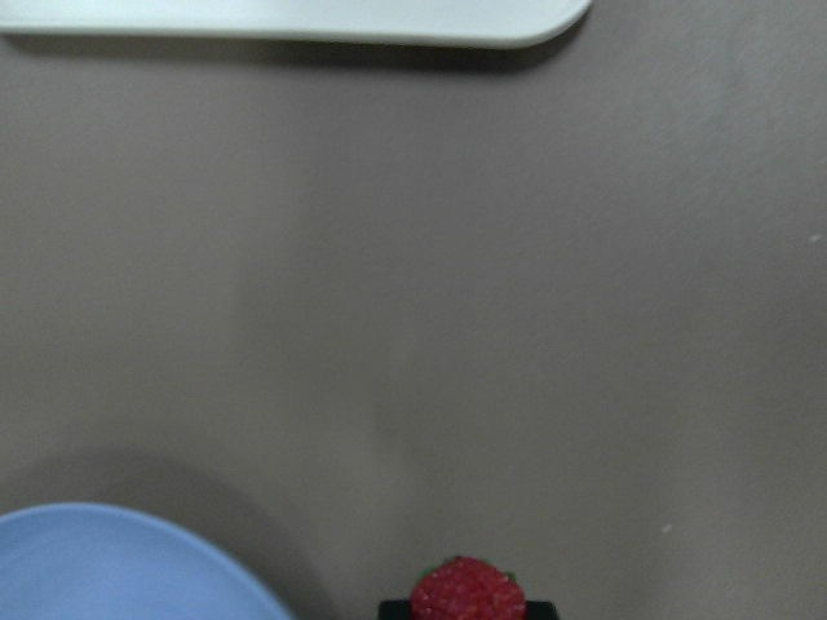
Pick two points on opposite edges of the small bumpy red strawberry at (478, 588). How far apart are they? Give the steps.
Physical span ≈ 2.7 cm
Opposite edges: (414, 588), (521, 588)
Span in the image = 521 − 414 = 107 px
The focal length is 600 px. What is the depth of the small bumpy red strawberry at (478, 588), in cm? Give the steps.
Depth = focal length × physical span ÷ span in the image = 600 × 2.7 ÷ 107 = 15.1 cm
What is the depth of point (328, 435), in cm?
23.5
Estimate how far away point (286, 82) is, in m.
0.25
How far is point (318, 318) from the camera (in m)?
0.24
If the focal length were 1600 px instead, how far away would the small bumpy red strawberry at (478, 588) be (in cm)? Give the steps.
Depth = focal length × physical span ÷ span in the image = 1600 × 2.7 ÷ 107 = 40.4 cm
